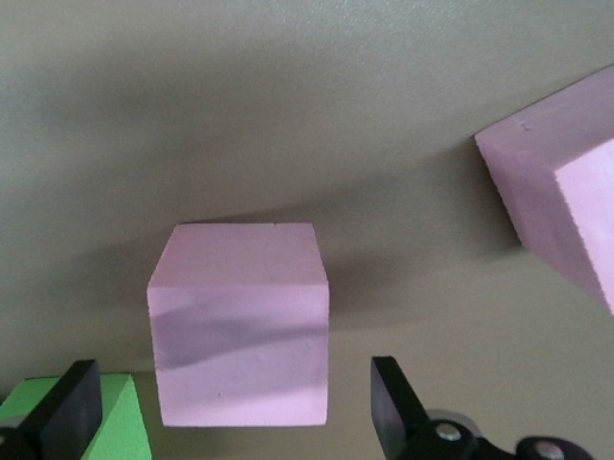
Q1. What 3D move, in the hand's own frame, puts the fingertips on the pink block, in cm?
A1. right by 0.1, then up by 1.8, then back by 0.3

